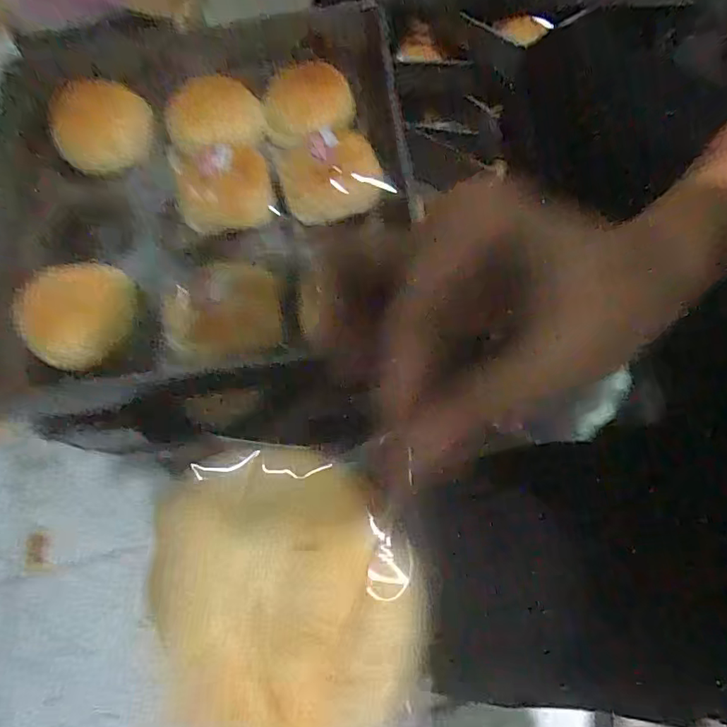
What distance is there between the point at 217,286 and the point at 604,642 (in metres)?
0.363

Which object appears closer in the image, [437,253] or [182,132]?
[437,253]

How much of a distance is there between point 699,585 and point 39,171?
0.639m

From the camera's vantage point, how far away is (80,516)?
0.797 meters

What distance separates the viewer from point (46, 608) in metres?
0.760

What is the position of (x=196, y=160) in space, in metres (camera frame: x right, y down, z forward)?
(-0.155, -0.188, 0.490)

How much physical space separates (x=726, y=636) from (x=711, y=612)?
1.2cm

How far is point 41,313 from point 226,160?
0.211 meters

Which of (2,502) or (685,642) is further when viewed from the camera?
(2,502)

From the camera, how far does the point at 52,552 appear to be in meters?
0.785

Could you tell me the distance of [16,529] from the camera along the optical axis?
0.792 metres

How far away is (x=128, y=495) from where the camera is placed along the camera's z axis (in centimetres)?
80.1

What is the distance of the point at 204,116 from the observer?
50.9cm

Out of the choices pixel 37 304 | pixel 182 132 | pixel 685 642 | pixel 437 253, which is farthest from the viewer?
pixel 182 132

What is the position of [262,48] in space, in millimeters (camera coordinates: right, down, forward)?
(-127, -397, 666)

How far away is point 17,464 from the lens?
0.802 metres

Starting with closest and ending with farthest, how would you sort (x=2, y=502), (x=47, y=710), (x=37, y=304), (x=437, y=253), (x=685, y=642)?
1. (x=437, y=253)
2. (x=685, y=642)
3. (x=37, y=304)
4. (x=47, y=710)
5. (x=2, y=502)

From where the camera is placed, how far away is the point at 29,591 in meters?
0.769

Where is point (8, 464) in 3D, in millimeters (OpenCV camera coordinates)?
(-540, 153, 807)

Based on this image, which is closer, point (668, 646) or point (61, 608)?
point (668, 646)

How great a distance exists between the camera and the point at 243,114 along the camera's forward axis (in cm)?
51.5

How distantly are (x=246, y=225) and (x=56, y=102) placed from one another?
0.862ft

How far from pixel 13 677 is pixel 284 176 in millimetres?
762
